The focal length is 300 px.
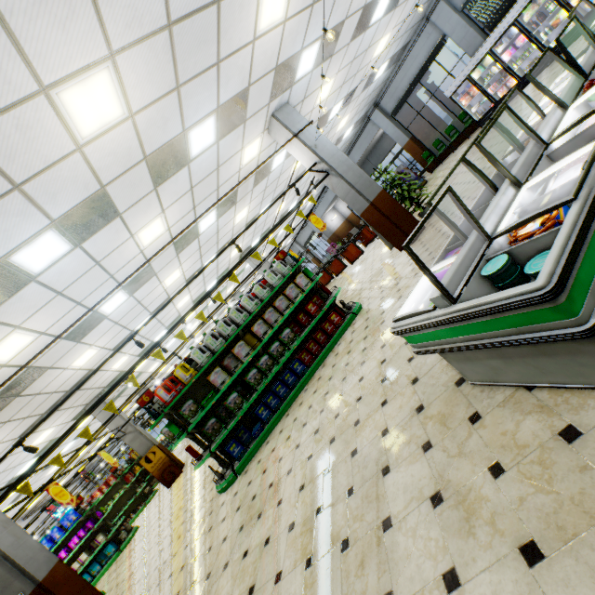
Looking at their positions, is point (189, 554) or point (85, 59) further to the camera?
point (189, 554)

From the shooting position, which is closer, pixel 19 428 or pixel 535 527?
pixel 535 527

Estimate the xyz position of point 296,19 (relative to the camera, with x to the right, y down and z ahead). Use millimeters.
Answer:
(-27, -5393, 5781)

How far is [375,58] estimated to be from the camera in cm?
1120

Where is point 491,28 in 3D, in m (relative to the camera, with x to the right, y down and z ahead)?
(7.49, -10.40, 11.50)

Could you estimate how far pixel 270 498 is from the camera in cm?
395

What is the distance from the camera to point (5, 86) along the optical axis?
289 centimetres

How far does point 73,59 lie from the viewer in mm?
3197

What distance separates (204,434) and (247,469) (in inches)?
49.0

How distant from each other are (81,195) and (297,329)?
15.8 ft

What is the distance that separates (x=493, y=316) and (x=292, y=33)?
23.1 ft

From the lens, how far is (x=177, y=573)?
4773 mm

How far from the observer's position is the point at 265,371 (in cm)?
641

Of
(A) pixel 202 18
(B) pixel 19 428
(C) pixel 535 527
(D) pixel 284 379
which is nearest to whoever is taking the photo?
(C) pixel 535 527

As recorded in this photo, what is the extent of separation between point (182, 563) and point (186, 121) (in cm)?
752

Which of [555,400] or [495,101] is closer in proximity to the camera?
[555,400]

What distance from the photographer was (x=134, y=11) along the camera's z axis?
11.0ft

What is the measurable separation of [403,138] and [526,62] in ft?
20.1

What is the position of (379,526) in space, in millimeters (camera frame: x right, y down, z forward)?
(597, 1662, 2158)

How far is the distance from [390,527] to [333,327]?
5077 mm

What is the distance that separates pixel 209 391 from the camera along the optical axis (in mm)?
6527

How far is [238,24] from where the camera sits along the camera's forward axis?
470 centimetres

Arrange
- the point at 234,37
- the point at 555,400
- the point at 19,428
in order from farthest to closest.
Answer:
the point at 19,428 → the point at 234,37 → the point at 555,400
